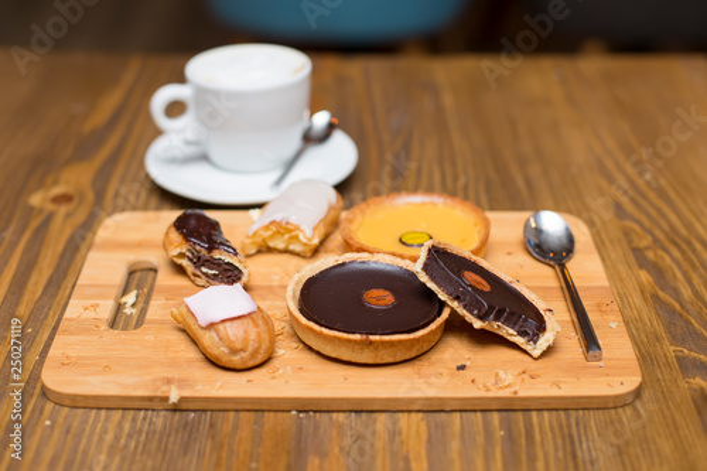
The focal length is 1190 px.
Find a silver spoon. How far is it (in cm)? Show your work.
Pixel: (557, 255)
Opposite edges: (538, 211), (597, 361)
Apparent size = √((597 − 538)² + (361 − 211)²) = 161 px
True size ≈ 9.8 cm
Distance = focal length × true size / apparent size = 1190 × 9.8 / 161 = 72.4 cm
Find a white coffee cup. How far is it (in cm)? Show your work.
Pixel: (241, 105)
Opposite edges: (152, 113), (308, 98)
Apparent size = √((308 − 152)² + (113 − 98)²) = 157 px
True size ≈ 10.7 cm
Distance = focal length × true size / apparent size = 1190 × 10.7 / 157 = 81.1 cm
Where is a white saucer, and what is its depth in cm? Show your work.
Pixel: (238, 185)
Opposite edges: (147, 171), (357, 163)
Apparent size = √((357 − 147)² + (171 − 163)²) = 210 px
True size ≈ 14.4 cm
Distance = focal length × true size / apparent size = 1190 × 14.4 / 210 = 81.6 cm
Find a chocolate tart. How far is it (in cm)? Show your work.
Pixel: (365, 309)
Opposite edges: (287, 296), (444, 321)
Apparent size = √((444 − 287)² + (321 − 296)²) = 159 px
True size ≈ 8.6 cm
Distance = focal length × true size / apparent size = 1190 × 8.6 / 159 = 64.4 cm
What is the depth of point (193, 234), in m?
0.702
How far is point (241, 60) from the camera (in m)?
0.828
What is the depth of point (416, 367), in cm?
63.2
